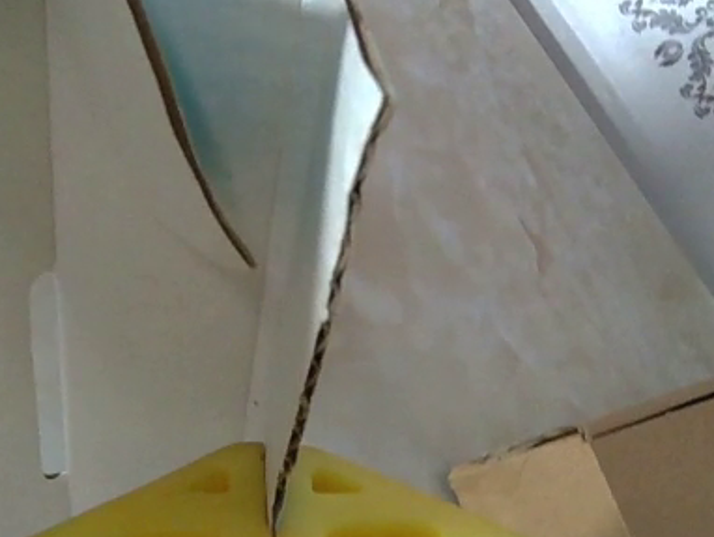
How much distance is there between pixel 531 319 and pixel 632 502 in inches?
4.25

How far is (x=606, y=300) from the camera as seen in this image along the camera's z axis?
0.351 metres

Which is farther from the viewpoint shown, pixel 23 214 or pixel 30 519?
pixel 23 214

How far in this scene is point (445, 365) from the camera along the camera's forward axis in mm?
272

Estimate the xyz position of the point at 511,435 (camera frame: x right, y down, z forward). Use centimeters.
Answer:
(5.4, 5.9, 27.5)

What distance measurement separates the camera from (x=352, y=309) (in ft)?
0.848

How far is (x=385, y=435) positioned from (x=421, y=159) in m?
0.128

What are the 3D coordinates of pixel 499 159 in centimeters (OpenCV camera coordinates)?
(6.7, -5.2, 35.5)

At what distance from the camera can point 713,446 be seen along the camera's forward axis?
0.249 metres

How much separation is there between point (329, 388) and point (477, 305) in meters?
0.084

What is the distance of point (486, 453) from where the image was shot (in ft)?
0.867

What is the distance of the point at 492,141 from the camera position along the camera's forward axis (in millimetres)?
358

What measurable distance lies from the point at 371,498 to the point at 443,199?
246mm

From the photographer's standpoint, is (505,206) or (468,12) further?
(468,12)

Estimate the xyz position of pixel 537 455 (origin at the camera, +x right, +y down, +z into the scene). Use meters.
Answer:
(0.051, 0.053, 0.225)

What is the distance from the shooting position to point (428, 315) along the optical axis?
279mm

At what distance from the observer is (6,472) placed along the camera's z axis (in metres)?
0.159

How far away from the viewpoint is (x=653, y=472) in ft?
0.738

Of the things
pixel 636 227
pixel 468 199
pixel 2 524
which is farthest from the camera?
pixel 636 227

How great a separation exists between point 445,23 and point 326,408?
0.237 m

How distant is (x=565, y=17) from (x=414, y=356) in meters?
0.283

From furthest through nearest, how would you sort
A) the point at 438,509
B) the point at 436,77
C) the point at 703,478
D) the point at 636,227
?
the point at 636,227 → the point at 436,77 → the point at 703,478 → the point at 438,509
